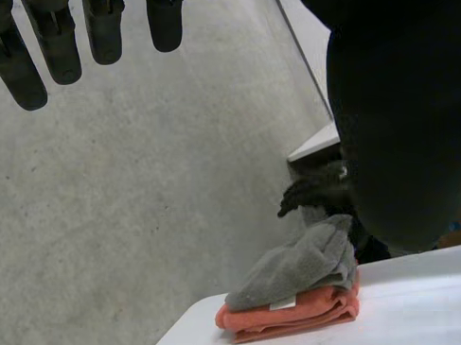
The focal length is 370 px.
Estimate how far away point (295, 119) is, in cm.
200.7
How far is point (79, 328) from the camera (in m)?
0.690
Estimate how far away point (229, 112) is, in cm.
144.3
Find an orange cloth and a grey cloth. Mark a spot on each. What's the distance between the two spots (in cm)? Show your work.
Orange cloth: pixel (328, 305), depth ≈ 53.5 cm
Grey cloth: pixel (318, 260), depth ≈ 53.6 cm
Difference in the image plane ≈ 6.7 cm
Depth difference = 53.6 − 53.5 = 0.1 cm
Distance = √(difference in the image plane² + depth difference²) = √(6.7² + 0.1²) = 6.7 cm
